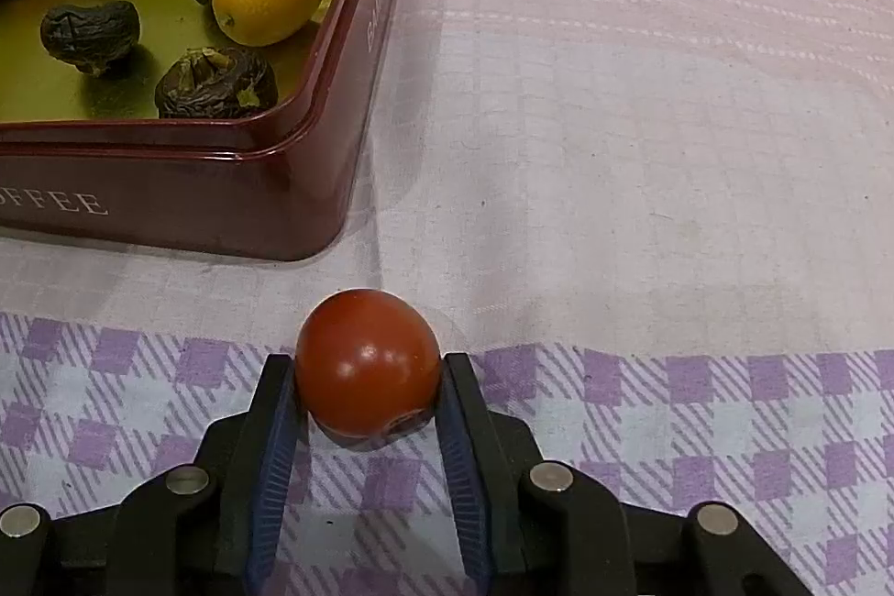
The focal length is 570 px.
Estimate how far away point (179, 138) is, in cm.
11.4
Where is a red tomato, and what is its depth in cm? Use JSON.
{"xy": [367, 373], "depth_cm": 10.7}
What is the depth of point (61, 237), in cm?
16.1
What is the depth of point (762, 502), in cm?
10.2
